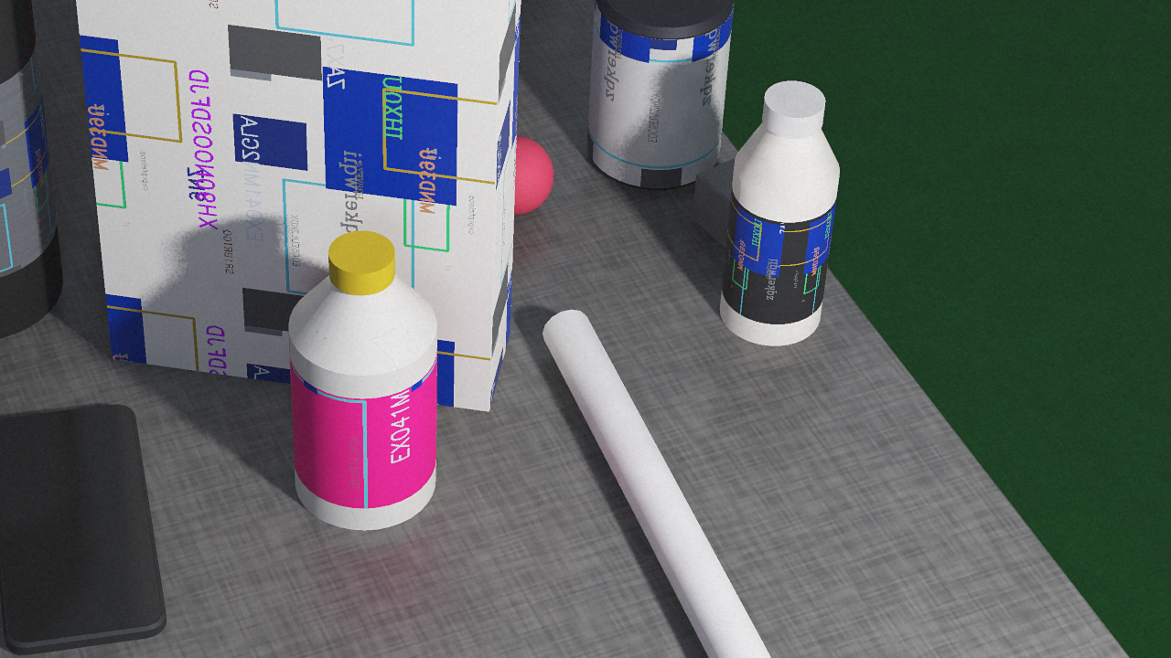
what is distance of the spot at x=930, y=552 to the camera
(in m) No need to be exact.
1.3 m
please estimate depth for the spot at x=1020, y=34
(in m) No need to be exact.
3.3 m
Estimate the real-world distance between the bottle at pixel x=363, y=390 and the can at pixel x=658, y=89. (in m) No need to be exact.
0.3 m
